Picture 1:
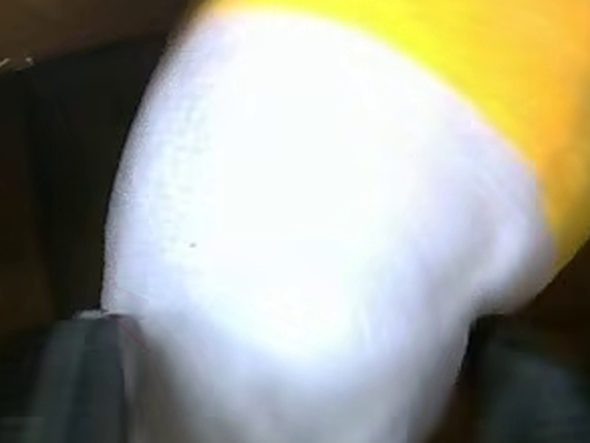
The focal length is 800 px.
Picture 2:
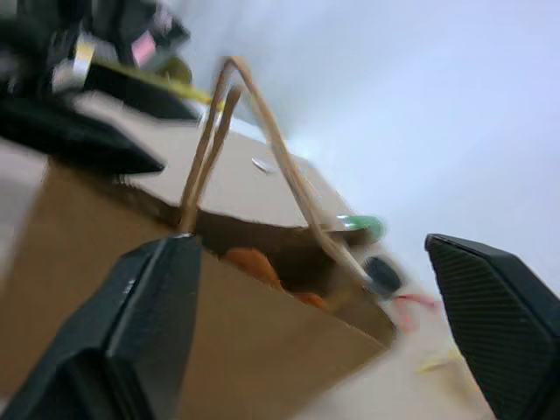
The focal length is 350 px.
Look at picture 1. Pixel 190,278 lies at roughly 3.3 inches from the camera.
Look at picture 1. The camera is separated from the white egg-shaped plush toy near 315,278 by 3.1 inches.
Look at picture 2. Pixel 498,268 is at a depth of 2.8 inches.
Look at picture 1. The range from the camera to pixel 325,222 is 3.2 inches.
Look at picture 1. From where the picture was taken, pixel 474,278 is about 3.5 inches away.
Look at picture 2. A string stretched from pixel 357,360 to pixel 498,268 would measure 5.6 inches.
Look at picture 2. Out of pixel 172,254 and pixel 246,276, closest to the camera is pixel 172,254.
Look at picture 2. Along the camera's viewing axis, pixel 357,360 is 7.7 inches out.
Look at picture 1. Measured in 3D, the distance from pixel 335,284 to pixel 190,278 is 0.6 inches.
